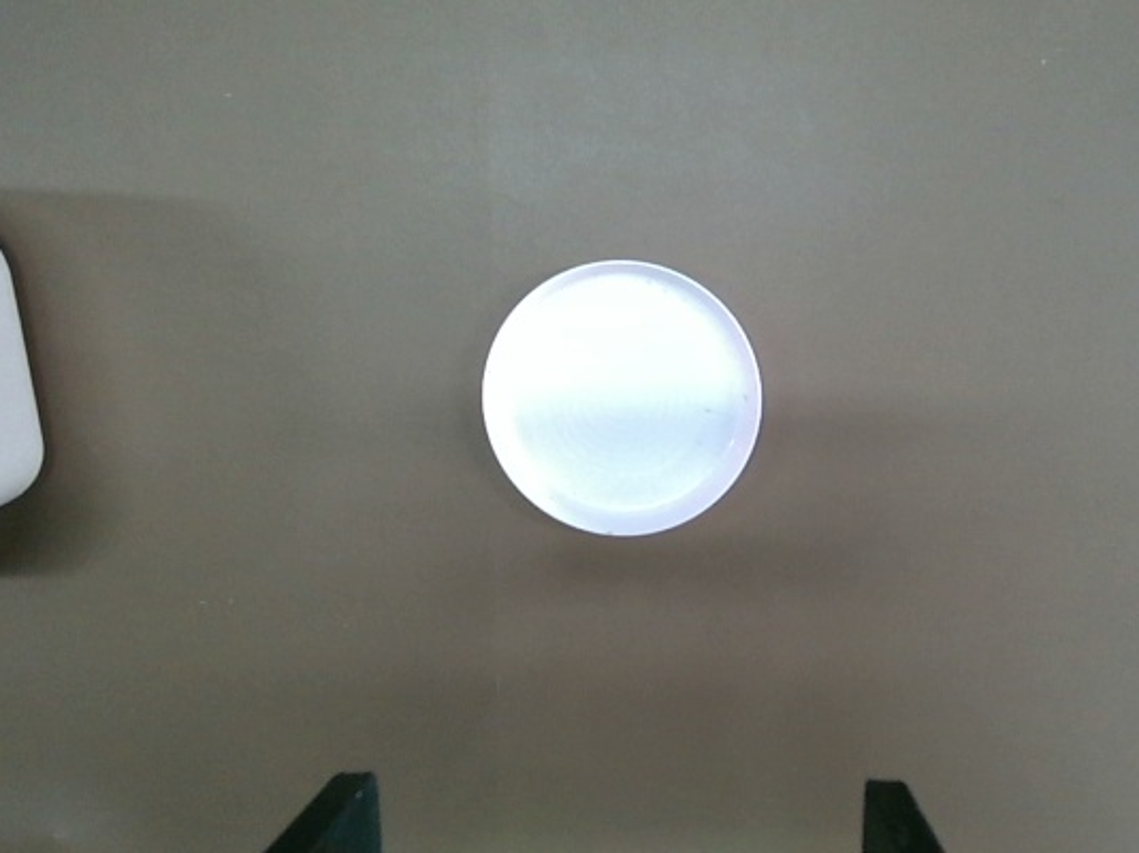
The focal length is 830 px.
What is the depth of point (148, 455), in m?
0.569
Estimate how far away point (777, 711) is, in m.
0.640
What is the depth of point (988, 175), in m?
0.534
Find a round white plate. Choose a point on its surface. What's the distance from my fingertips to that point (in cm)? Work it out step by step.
Where the fingertips would meet: pixel (629, 799), depth ≈ 16.4 cm
Round white plate: pixel (623, 404), depth ≈ 56.6 cm
Ahead = object depth - fingertip depth = 56.6 - 16.4 = 40.2 cm
Right of the fingertips ≈ -3.0 cm
Down from the fingertips ≈ -12.4 cm
Distance = sqrt(ahead^2 + right^2 + down^2) = sqrt(40.2^2 + (-3.0)^2 + (-12.4)^2) = 42.2 cm
